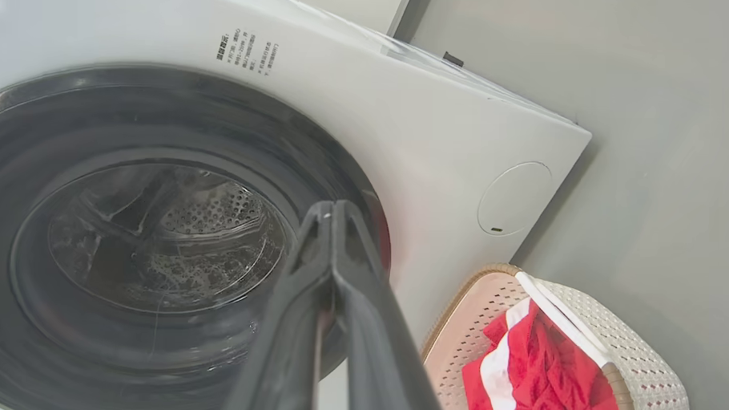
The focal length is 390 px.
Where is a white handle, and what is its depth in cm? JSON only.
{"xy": [569, 323], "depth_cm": 36.1}
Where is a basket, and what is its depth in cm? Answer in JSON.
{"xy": [643, 379], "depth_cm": 32.8}
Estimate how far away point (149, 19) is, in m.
0.310
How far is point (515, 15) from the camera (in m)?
0.688
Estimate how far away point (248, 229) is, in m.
0.462
